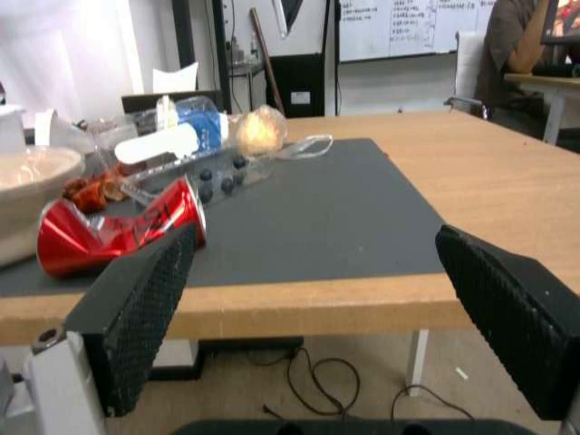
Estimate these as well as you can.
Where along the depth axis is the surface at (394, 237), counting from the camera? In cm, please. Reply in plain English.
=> The camera sees the surface at (394, 237) at a depth of 27.8cm.
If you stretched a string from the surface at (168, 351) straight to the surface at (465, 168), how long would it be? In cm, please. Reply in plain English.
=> Measured in 3D, the distance from the surface at (168, 351) to the surface at (465, 168) is 105.3cm.
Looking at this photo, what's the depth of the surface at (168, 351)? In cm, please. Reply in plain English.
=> From the lens, the surface at (168, 351) is about 107.9cm away.
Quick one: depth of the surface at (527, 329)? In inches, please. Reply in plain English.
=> The camera sees the surface at (527, 329) at a depth of 3.1in.
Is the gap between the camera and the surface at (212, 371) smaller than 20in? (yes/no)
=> no
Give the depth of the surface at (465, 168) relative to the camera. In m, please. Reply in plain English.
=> Along the camera's viewing axis, the surface at (465, 168) is 0.416m out.
